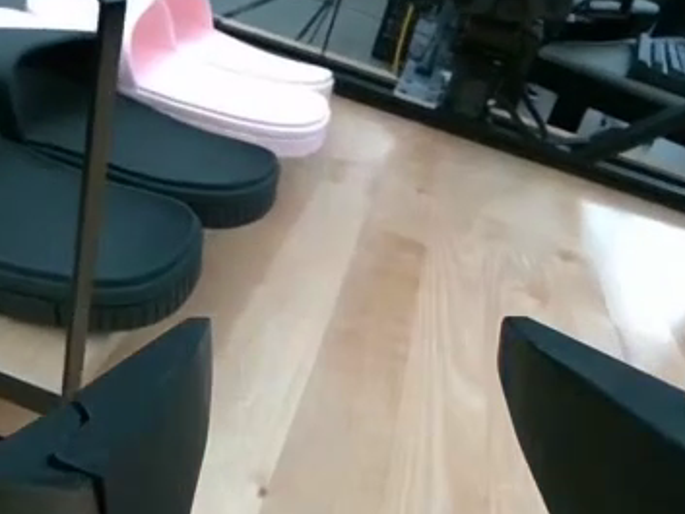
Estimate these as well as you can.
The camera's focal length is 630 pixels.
From where this photo was taken, how far away is the surface at x=262, y=309? Answer in a sentence. Answer: The surface at x=262, y=309 has a depth from the camera of 32 cm.
What's the z-distance of the surface at x=231, y=266 from the camera? Answer in a sentence. Answer: The range from the camera to the surface at x=231, y=266 is 34 cm.
Tell me: the surface at x=6, y=72 or the surface at x=579, y=80, which is nearer the camera? Answer in a sentence. Answer: Of the surface at x=6, y=72 and the surface at x=579, y=80, nearest the camera position is the surface at x=6, y=72.
